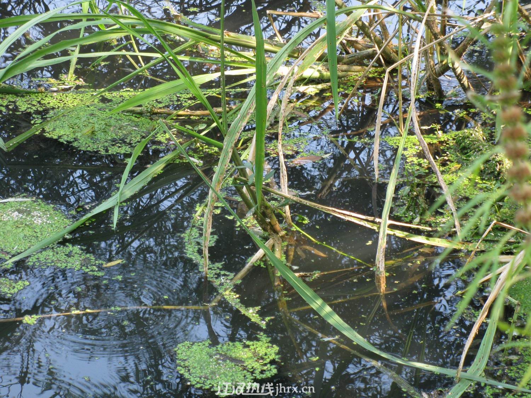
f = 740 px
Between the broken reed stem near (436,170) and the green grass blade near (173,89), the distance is 2.0 feet.
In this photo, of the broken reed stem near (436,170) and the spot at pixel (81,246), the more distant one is the spot at pixel (81,246).
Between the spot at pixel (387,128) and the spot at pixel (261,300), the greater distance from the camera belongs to the spot at pixel (387,128).
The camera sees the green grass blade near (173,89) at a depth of 5.4 feet.
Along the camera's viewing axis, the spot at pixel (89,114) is 8.0 feet out.
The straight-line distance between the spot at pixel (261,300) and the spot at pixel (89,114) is 3.6 feet.
